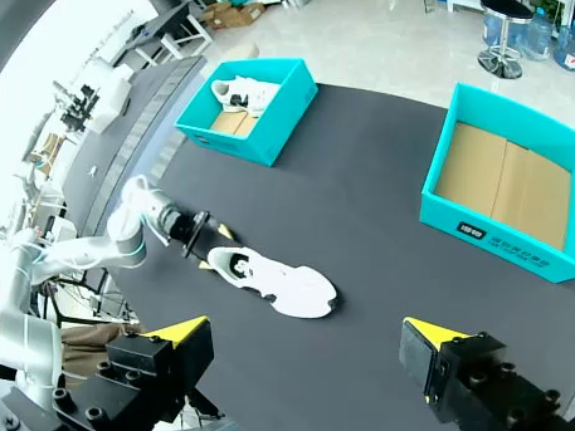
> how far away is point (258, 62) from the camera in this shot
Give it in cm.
74.9 cm
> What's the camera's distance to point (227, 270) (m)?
0.587 m
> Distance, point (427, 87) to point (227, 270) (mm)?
1748 mm
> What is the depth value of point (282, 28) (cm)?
246.2 cm
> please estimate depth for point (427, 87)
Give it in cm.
149.1 cm
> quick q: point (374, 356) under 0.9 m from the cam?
yes
